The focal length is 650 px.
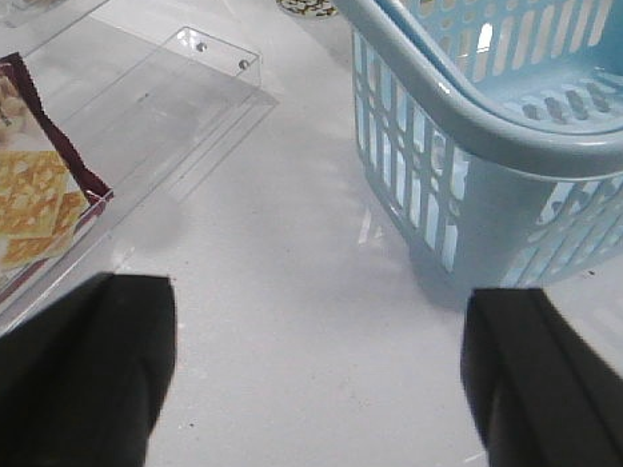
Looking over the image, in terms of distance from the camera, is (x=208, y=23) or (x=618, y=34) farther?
(x=208, y=23)

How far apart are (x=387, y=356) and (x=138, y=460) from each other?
315mm

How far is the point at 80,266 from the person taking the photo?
0.441 metres

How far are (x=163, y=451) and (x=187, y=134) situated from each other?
0.246 meters

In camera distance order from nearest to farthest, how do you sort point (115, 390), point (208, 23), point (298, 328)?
point (115, 390)
point (298, 328)
point (208, 23)

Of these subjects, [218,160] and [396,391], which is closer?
[396,391]

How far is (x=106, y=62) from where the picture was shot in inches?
22.48

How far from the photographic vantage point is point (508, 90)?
1.735ft

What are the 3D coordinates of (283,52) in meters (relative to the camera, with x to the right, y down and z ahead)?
(-0.025, -0.163, 0.579)

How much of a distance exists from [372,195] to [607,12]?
0.254 metres

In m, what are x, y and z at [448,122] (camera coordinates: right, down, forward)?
(0.058, -0.047, 0.273)

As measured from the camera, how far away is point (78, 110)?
53.4 cm

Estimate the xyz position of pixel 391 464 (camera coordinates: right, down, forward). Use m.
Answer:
(0.043, 0.123, 0.365)

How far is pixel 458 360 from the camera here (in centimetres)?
39.9

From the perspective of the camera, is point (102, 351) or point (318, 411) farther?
point (318, 411)

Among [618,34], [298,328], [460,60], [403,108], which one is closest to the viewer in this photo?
[403,108]

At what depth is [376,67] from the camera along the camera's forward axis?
368mm

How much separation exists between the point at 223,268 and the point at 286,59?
22.6 cm

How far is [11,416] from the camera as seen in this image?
7.8 centimetres

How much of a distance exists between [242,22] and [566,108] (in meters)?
0.303

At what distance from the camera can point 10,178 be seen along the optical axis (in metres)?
0.385

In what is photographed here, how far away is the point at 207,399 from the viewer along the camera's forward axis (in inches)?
15.22

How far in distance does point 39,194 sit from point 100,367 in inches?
13.59
